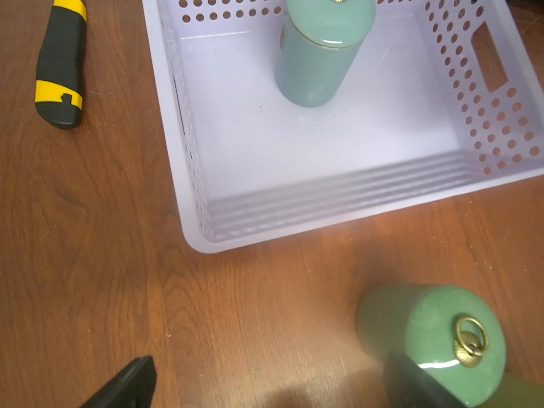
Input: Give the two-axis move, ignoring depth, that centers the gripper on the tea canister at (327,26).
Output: Roughly 4.7 cm to the right and 13.0 cm up.
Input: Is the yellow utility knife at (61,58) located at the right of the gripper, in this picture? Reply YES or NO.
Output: NO
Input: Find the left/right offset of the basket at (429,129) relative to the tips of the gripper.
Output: Close to 19.2 cm to the right.
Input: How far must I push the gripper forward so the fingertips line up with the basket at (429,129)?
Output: Estimated 25.7 cm.
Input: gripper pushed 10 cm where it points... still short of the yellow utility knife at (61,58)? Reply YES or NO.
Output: YES
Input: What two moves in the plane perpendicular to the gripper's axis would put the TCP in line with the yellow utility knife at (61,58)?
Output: The sideways and vertical offset from the gripper's axis to the yellow utility knife at (61,58) is 21.4 cm to the left and 11.2 cm up.
